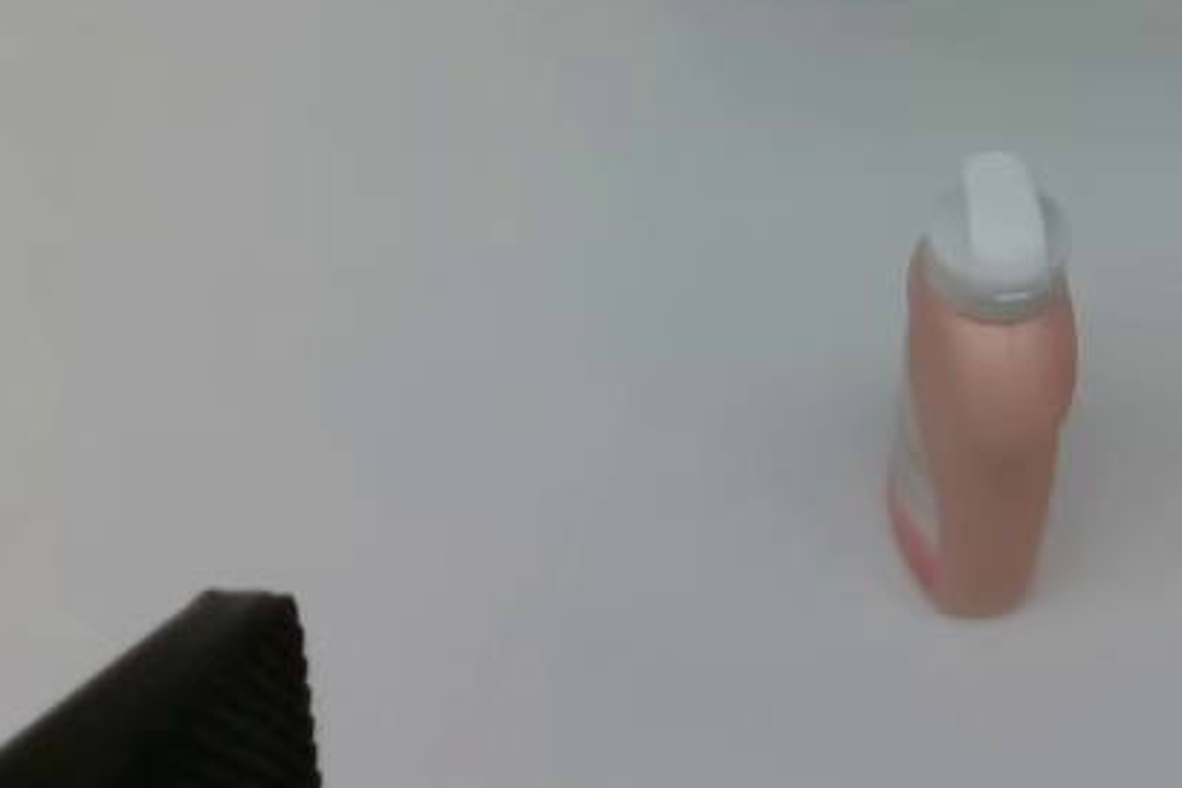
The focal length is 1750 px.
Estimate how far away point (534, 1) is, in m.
0.525
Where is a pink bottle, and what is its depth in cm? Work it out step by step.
Location: (986, 398)
Edges: (907, 378), (1072, 393)
Size in the image = sqrt((1072 - 907)^2 + (393 - 378)^2) = 166 px
True size: about 3.4 cm
Depth = focal length * true size / size in the image = 1750 * 3.4 / 166 = 35.8 cm
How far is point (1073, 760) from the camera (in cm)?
38.2
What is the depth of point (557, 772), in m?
0.377
